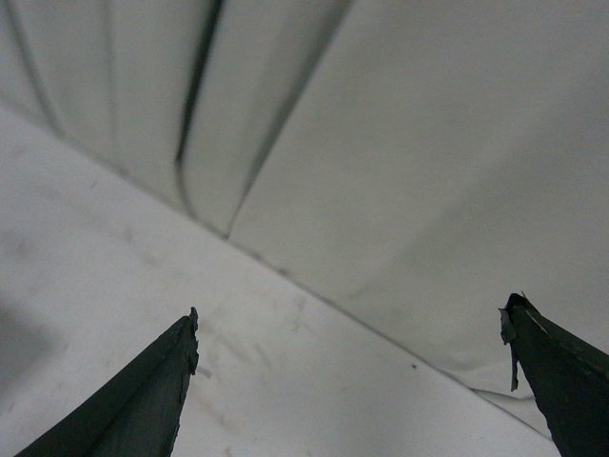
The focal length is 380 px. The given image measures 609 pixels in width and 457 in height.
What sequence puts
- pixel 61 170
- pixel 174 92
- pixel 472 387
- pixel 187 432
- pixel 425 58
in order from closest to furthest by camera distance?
pixel 425 58 < pixel 174 92 < pixel 187 432 < pixel 61 170 < pixel 472 387

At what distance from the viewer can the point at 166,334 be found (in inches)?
3.52

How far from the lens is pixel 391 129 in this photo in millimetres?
232

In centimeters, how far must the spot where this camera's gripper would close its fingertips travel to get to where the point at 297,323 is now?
31.0

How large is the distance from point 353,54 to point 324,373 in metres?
0.295

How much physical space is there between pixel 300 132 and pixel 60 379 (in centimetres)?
25.9

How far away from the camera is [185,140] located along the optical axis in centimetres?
30.9

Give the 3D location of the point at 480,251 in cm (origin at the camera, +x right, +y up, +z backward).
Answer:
(13.0, -1.4, -27.9)

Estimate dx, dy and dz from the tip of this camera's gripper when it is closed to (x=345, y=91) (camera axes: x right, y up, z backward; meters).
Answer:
(0.016, 0.105, -0.121)

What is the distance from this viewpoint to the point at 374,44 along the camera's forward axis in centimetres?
19.6

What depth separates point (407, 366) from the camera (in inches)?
16.72

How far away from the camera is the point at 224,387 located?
0.333 meters

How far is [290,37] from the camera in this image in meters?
0.209

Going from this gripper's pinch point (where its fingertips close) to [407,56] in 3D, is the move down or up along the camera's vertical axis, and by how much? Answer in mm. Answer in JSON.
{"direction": "up", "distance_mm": 115}

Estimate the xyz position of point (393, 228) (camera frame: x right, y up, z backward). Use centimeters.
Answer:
(6.8, 0.4, -29.4)

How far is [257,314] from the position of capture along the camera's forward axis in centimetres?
38.7

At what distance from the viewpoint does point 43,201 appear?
1.203ft

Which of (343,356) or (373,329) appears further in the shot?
(373,329)

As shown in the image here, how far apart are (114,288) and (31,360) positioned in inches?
3.21

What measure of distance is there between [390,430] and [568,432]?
0.330 m

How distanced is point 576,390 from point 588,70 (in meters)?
0.169

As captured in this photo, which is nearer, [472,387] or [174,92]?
[174,92]

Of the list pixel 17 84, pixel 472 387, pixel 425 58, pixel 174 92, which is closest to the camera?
pixel 425 58

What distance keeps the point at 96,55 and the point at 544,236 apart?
0.349m

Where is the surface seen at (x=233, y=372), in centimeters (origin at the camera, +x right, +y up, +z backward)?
(-6.5, -12.7, -34.3)

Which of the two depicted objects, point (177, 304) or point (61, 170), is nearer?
point (177, 304)

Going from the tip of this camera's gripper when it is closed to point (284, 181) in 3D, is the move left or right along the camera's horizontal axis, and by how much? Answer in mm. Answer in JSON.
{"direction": "left", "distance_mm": 24}
